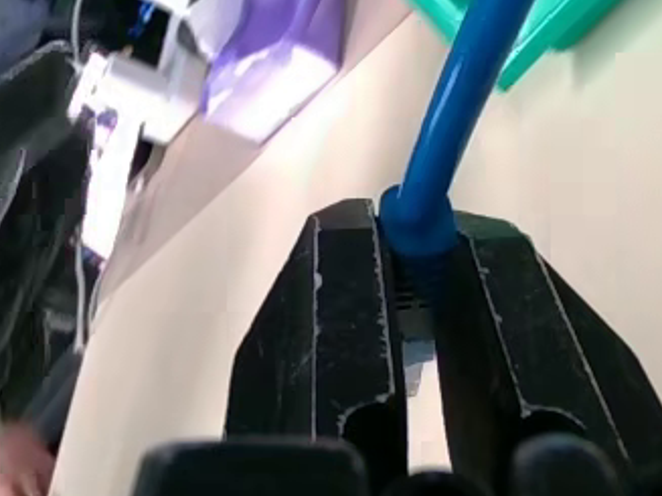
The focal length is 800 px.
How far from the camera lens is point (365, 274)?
0.079 metres

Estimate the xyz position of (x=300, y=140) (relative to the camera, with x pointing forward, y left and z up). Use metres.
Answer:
(0.444, 0.017, 0.060)

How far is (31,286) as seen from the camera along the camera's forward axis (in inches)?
8.74

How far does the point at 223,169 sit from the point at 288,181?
0.436 ft

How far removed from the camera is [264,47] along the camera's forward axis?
0.428m

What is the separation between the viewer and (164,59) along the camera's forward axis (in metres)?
0.707

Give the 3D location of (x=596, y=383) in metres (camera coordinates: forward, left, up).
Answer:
(0.070, -0.023, -0.012)

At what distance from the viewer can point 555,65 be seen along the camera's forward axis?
0.845 feet

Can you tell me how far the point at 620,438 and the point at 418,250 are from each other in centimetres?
3.2

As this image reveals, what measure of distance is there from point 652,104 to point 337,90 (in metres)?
0.230

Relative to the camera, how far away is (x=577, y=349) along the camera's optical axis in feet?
0.240

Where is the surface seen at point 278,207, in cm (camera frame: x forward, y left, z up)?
(44.0, 2.9, 2.3)

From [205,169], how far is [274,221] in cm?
19.1

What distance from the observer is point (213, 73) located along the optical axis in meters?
0.451

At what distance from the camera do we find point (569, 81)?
24.9cm

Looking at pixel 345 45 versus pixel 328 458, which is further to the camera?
pixel 345 45

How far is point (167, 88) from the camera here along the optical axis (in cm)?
67.4

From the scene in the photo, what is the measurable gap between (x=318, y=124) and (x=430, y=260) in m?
0.346
